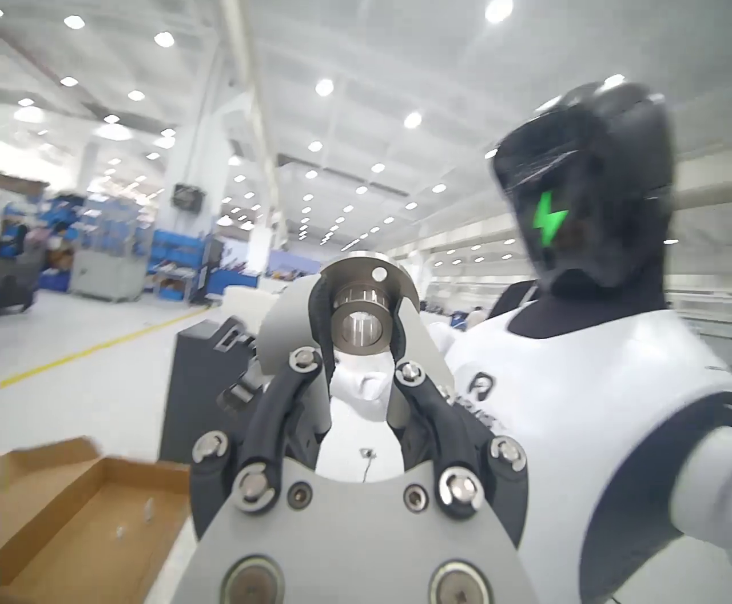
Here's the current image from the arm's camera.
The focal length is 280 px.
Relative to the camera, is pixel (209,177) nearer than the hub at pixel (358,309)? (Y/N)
N

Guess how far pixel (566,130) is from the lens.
0.8 feet

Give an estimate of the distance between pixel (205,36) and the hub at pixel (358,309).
21.4 feet

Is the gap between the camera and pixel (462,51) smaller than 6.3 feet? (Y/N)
N

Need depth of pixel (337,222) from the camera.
28.1 feet

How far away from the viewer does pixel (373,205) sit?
27.9 feet

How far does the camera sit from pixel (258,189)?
24.9 feet

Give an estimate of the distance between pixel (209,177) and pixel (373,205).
15.3 feet

